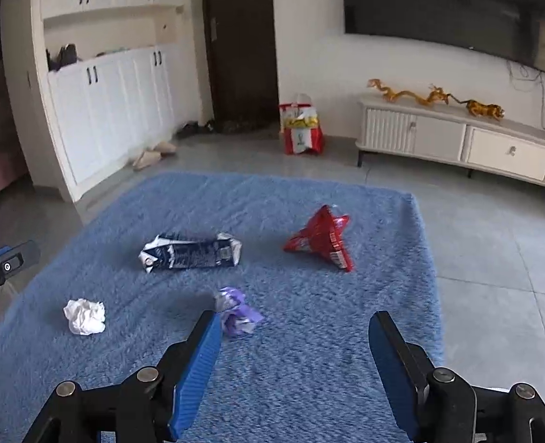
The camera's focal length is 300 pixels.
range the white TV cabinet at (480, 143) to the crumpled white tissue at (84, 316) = 179.3 cm
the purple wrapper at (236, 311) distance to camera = 27.4 cm
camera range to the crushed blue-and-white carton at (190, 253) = 36.9 cm
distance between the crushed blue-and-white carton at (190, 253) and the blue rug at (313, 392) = 22.9 cm
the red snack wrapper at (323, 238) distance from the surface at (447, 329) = 66.5 cm
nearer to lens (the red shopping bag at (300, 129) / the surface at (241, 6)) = The red shopping bag at (300, 129)
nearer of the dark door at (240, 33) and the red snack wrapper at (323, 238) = The red snack wrapper
